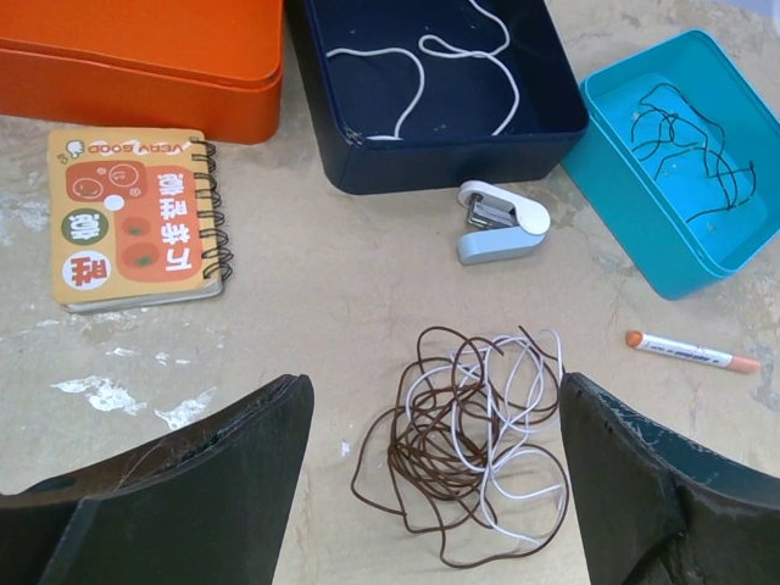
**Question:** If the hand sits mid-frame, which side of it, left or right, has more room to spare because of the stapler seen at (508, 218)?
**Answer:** Left

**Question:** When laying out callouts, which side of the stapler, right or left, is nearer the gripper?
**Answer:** Left

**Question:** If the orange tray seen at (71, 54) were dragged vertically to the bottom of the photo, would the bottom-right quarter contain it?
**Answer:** No

